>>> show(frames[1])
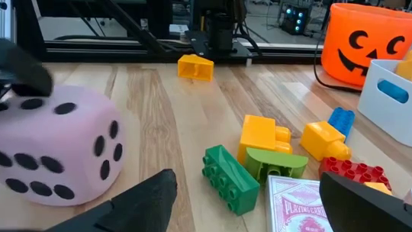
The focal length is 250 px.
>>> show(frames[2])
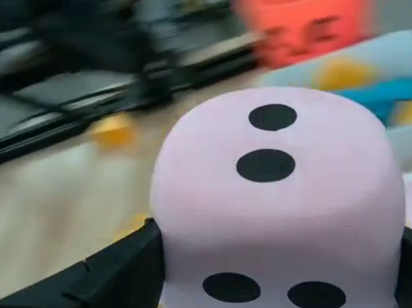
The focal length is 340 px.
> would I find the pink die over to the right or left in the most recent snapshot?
Right.
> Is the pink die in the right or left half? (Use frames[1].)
Left.
